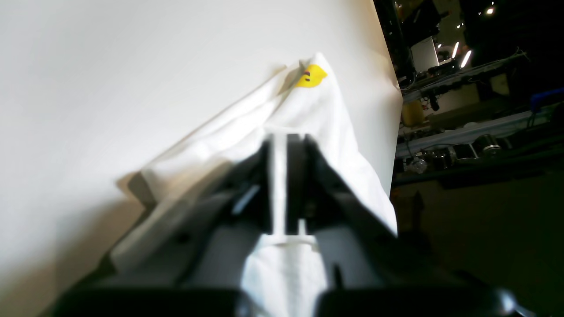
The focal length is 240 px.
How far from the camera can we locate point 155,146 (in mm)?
121

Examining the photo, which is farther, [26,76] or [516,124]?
[516,124]

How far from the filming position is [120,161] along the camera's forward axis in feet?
0.349

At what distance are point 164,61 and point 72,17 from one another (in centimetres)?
4.1

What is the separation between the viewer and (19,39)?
87 mm

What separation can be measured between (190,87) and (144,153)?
0.053 m

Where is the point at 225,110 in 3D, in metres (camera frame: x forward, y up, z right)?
(0.162, 0.034, -0.041)

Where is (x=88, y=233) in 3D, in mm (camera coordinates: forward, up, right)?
(92, -28, -77)

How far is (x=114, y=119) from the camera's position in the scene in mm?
108

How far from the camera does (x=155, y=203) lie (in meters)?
0.114

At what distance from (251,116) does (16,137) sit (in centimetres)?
11.6

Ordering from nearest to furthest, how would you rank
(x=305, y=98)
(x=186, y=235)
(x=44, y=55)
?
(x=186, y=235), (x=44, y=55), (x=305, y=98)

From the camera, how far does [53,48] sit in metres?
0.095

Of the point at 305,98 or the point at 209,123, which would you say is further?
the point at 305,98

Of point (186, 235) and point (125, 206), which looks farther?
point (125, 206)

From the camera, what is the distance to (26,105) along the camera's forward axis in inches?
3.35

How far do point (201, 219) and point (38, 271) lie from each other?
2.46 inches

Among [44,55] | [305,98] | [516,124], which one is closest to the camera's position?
[44,55]

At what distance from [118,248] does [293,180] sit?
7.7 centimetres

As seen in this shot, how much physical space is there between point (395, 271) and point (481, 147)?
3.375 ft

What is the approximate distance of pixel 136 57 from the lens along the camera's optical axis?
4.85 inches

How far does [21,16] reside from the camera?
0.291ft

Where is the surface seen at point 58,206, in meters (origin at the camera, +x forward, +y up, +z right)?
(0.087, -0.017, -0.084)
